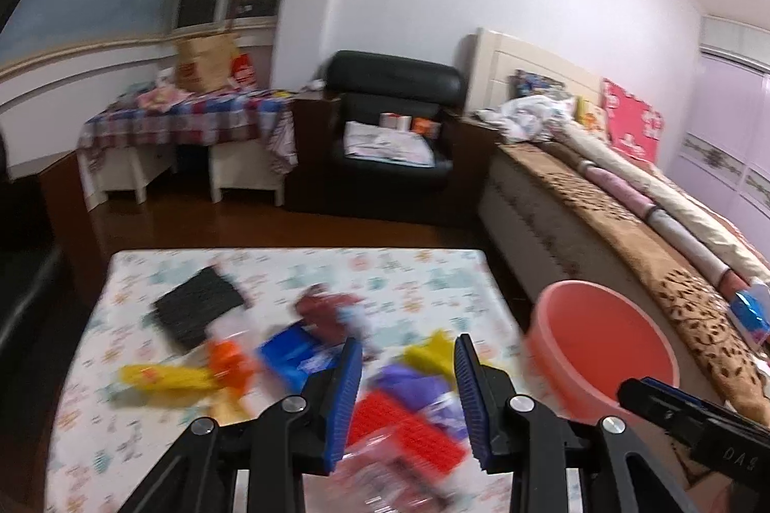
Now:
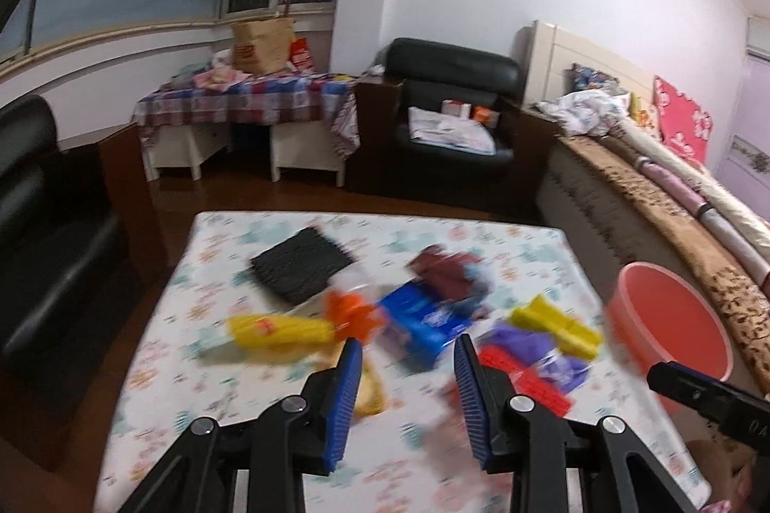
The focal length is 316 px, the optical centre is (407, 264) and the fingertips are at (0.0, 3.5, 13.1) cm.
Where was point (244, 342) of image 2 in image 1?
[144, 387]
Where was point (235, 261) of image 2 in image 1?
[144, 303]
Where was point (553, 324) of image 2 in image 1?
[447, 364]
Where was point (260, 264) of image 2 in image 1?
[164, 306]
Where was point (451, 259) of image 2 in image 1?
[326, 302]
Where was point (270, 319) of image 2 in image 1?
[154, 369]
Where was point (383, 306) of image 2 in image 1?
[262, 353]
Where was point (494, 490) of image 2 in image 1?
out of view
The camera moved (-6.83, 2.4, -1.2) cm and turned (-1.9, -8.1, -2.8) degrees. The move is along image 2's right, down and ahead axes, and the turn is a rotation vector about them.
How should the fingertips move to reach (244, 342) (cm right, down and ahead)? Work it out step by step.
Match in image 1: (144, 387)
Lens distortion: too large to triangulate
Estimated depth ≈ 22.1 cm
Right of the camera ≈ -13.0 cm
Down from the camera ≈ 6.2 cm
Offset = (right, down, depth) - fingertips = (-13.0, 6.2, 22.1) - (0.0, 3.5, 13.1) = (-13.0, 2.7, 9.0) cm
Is that point where the fingertips would close? no
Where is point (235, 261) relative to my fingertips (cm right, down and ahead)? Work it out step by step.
Match in image 1: (144, 303)
Lens distortion: too large to triangulate
Estimated depth ≈ 31.2 cm
Right of the camera ≈ -19.0 cm
Down from the camera ≈ -0.3 cm
Offset = (right, down, depth) - fingertips = (-19.0, -0.3, 31.2) - (0.0, 3.5, 13.1) = (-19.0, -3.8, 18.1) cm
Is that point where the fingertips would close? no
